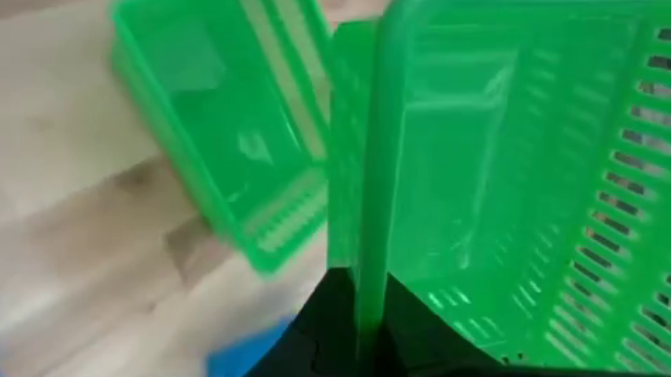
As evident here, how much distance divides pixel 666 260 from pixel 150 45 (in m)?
0.256

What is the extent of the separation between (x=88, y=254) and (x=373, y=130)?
219mm

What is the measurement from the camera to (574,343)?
0.574 ft

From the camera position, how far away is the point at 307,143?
1.149 ft

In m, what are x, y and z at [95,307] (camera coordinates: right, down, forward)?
(-0.132, 0.065, 0.236)

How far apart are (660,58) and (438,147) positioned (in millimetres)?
70

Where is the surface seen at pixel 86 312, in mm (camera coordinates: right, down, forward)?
(-135, 67, 232)

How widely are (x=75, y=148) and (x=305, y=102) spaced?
0.172 metres

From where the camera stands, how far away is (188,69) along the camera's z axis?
0.273 meters

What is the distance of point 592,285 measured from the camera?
0.559 feet

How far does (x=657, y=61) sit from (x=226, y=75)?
22.5 cm

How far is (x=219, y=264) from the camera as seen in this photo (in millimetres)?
297

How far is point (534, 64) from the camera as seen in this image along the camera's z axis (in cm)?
16.6

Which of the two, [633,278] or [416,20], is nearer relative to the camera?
[416,20]

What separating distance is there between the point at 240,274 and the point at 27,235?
137 millimetres

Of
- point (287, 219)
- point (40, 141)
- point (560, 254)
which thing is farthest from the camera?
point (287, 219)

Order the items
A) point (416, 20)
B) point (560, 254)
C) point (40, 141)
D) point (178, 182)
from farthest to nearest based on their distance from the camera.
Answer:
1. point (178, 182)
2. point (40, 141)
3. point (560, 254)
4. point (416, 20)

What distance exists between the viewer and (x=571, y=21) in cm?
15.8

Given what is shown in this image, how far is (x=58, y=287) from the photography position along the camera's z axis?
222 mm

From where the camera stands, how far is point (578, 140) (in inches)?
6.71

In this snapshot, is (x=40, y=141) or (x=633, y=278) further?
(x=40, y=141)

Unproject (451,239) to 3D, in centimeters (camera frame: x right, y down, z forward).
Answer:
(4.5, 2.0, 18.3)

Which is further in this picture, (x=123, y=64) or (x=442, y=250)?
(x=123, y=64)
